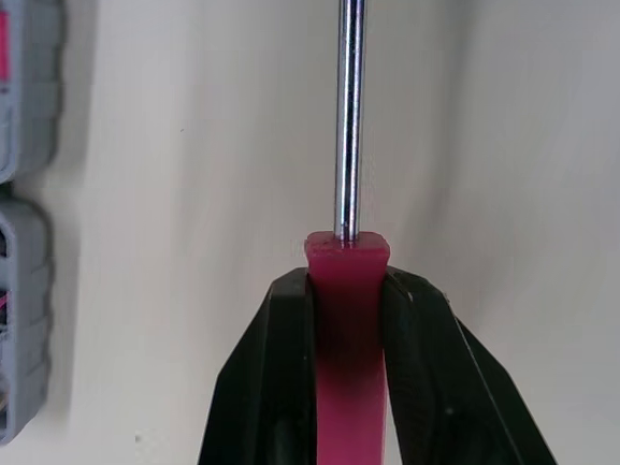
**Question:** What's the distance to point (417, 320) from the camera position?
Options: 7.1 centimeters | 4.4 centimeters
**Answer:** 7.1 centimeters

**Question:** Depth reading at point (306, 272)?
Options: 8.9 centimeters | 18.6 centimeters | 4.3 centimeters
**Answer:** 8.9 centimeters

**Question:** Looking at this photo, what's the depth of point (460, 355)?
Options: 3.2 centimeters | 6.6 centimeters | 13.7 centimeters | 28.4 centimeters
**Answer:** 6.6 centimeters

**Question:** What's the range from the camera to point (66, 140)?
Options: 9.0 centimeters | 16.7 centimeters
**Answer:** 16.7 centimeters

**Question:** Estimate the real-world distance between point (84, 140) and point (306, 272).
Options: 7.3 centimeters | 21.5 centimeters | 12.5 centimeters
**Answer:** 12.5 centimeters

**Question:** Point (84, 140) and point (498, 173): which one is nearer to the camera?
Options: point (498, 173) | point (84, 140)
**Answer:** point (498, 173)

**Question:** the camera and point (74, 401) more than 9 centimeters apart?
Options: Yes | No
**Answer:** Yes

